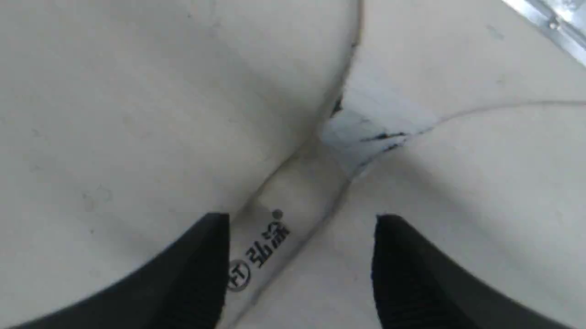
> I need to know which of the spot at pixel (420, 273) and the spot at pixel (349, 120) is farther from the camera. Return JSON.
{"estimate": "spot at pixel (349, 120)"}
